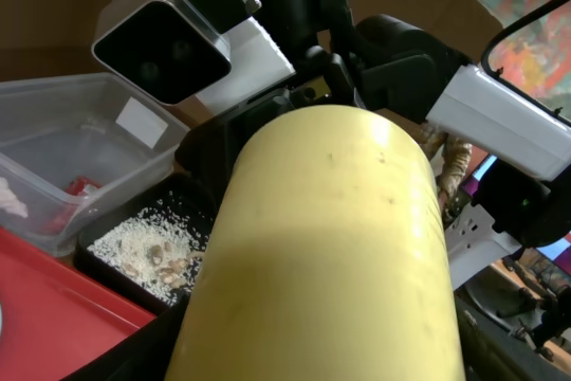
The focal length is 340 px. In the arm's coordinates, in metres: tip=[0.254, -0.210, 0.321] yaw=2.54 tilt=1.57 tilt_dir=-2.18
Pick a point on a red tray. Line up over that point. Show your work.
Red tray: at (68, 319)
Spot straight below the gripper: (321, 313)
Offset right in the picture ≈ -0.092 m
Offset up in the picture ≈ 0.193 m
Picture right, in the arm's axes = (cos(yaw), sin(yaw)) = (cos(2.54), sin(2.54)) = (-0.824, 0.566)
Picture up, in the arm's axes = (-sin(yaw), cos(yaw)) = (-0.566, -0.824)
Move = offset right × picture right + offset up × picture up = -0.092 × (-0.824, 0.566) + 0.193 × (-0.566, -0.824) = (-0.033, -0.211) m
Target = tip + move = (0.254, -0.210) + (-0.033, -0.211) = (0.221, -0.421) m
Distance to move = √((-0.033)² + (-0.211)²) = 0.214 m
Lined up to begin with (within 0.02 m)? 0.214 ≥ 0.02, so no
